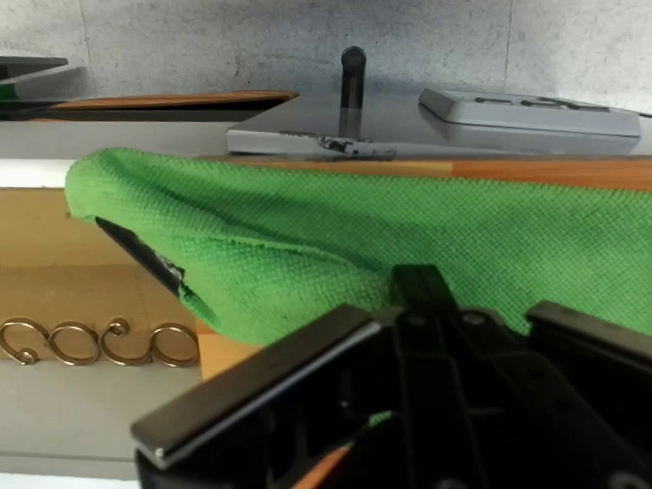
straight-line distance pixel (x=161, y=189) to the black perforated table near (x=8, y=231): Not in view.
green towel position in the image: (x=517, y=233)
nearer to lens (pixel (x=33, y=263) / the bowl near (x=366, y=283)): Not in the image.
farther of pixel (x=500, y=285) and pixel (x=593, y=332): Pixel (x=500, y=285).
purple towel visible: No.
